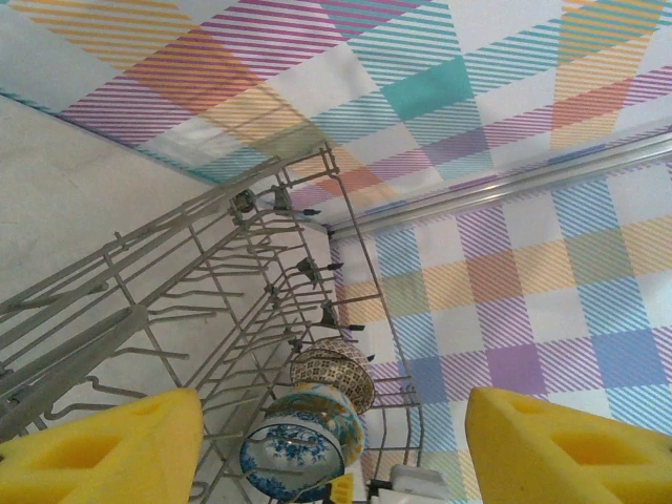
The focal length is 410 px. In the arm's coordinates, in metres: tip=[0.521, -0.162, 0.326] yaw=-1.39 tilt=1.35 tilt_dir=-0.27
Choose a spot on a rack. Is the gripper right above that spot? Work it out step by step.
Rack: pixel (159, 305)
Going straight down, the gripper lands: left of the image
Error right in the image ≈ 0.172 m
Error up in the image ≈ 0.180 m
Image right, in the arm's axes = (cos(yaw), sin(yaw)) = (cos(-1.39), sin(-1.39)) = (0.180, -0.984)
Image up, in the arm's axes = (-sin(yaw), cos(yaw)) = (0.984, 0.180)
Move = error right × image right + error up × image up = 0.172 × (0.180, -0.984) + 0.180 × (0.984, 0.180) = (0.208, -0.137) m
Goal = tip + move = (0.521, -0.162) + (0.208, -0.137) = (0.729, -0.299) m
Length of the move = √(0.208² + (-0.137)²) = 0.249 m
Lined up (within 0.02 m)? 0.249 ≥ 0.02, so no
